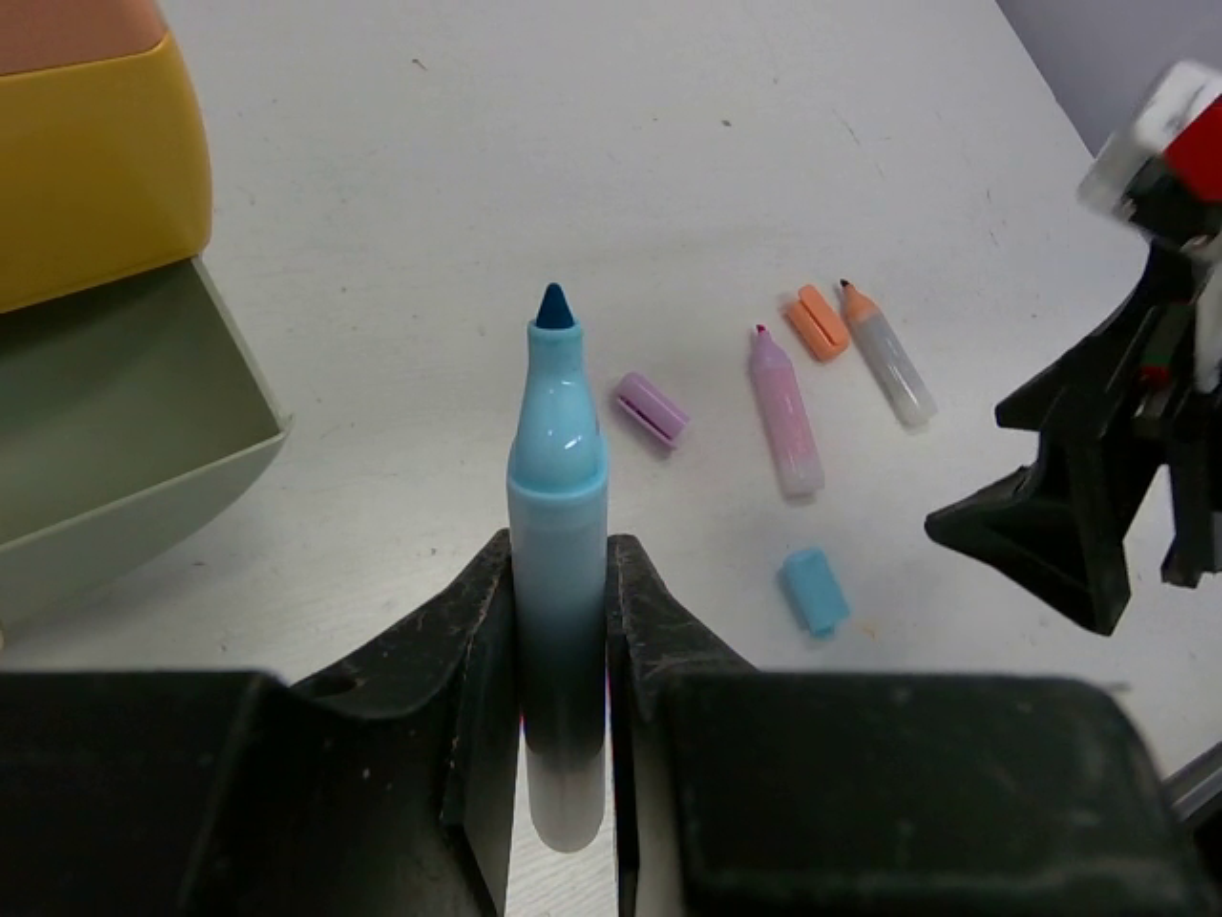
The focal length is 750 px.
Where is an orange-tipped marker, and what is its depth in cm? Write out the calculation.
Position in the image: (902, 383)
Edges: (842, 282), (923, 422)
Span in pixels = √((923 − 842)² + (422 − 282)²) = 162 px
Real span ≈ 10.2 cm
Distance = focal length × real span ÷ span in pixels = 750 × 10.2 ÷ 162 = 47.2 cm
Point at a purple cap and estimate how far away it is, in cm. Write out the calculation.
Position in the image: (646, 405)
Edges: (620, 381), (679, 433)
Span in pixels = √((679 − 620)² + (433 − 381)²) = 79 px
Real span ≈ 4.0 cm
Distance = focal length × real span ÷ span in pixels = 750 × 4.0 ÷ 79 = 38.0 cm
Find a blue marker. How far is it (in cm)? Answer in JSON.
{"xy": [558, 457], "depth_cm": 9.9}
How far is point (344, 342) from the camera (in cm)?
35.7
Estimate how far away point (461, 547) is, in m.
0.340
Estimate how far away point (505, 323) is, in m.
0.391
